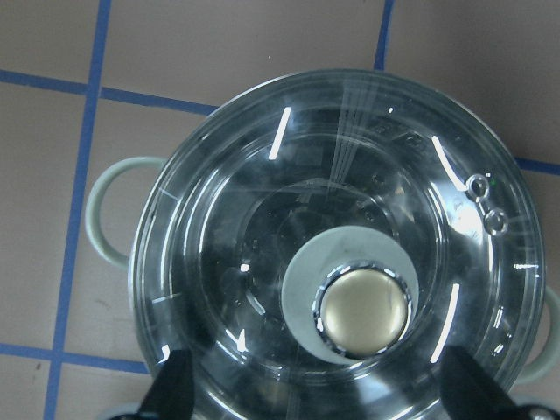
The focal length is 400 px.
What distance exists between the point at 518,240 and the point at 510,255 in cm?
1.1

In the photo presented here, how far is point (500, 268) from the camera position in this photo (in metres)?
0.251

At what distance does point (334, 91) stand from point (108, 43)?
0.225 metres

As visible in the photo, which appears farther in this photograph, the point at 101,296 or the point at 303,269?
the point at 101,296

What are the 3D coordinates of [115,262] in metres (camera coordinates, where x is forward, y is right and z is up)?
(0.243, -0.101, -0.032)

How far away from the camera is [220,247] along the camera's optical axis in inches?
12.01

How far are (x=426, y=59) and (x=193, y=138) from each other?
0.242 m

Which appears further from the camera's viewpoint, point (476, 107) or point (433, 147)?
point (476, 107)

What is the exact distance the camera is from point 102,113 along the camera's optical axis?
0.354 m

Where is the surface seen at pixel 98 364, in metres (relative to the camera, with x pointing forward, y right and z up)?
(0.368, -0.169, -0.141)

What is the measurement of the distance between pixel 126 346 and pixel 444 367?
309 mm

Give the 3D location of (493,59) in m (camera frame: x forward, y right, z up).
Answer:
(0.365, 0.190, 0.135)

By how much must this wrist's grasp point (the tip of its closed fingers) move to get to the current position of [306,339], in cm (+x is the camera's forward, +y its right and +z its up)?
(3.5, -0.1, -0.4)

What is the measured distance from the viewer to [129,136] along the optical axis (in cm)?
35.7

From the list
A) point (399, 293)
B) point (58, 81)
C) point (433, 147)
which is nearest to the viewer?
point (399, 293)

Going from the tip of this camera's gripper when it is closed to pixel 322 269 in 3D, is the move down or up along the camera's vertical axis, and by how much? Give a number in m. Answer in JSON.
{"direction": "up", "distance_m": 0.030}

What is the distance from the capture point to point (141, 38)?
351 millimetres

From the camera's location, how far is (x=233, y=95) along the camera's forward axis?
358mm

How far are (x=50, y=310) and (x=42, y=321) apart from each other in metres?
0.013

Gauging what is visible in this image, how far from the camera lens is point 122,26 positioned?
34.9cm

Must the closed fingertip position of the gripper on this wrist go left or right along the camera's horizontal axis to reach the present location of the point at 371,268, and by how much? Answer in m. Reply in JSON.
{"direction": "right", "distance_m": 0.027}

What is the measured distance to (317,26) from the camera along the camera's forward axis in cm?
35.7

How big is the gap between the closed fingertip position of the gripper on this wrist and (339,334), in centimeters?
2.2

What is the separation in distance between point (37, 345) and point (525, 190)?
40.8cm

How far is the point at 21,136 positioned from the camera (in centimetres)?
35.3

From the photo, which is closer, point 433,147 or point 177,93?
point 433,147

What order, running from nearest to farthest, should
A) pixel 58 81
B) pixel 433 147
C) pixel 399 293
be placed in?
pixel 399 293 → pixel 433 147 → pixel 58 81
